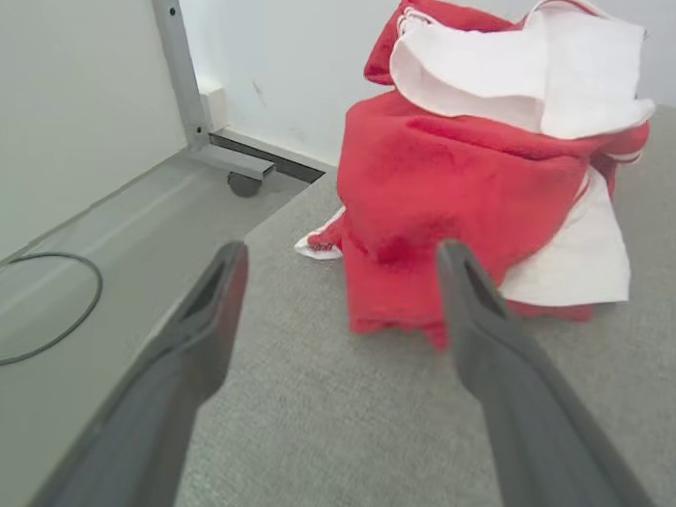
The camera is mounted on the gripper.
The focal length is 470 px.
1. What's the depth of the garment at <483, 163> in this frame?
19 centimetres
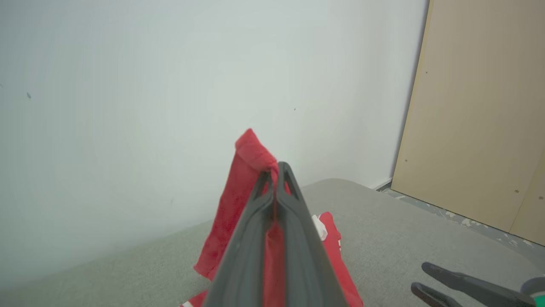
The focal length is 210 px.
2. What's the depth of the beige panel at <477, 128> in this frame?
96 centimetres
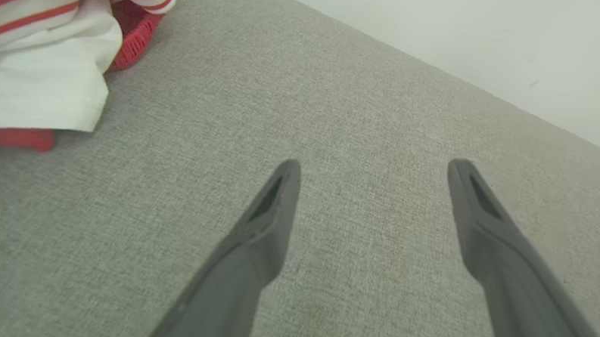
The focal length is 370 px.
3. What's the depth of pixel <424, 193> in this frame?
24 centimetres
